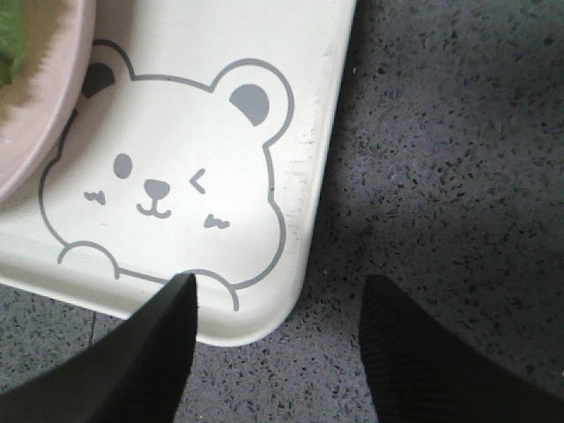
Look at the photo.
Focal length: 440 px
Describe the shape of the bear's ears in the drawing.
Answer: rounded
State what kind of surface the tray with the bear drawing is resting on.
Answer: a dark speckled surface
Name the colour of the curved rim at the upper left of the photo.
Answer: pale pink
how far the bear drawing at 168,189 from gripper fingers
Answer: 3.3 in
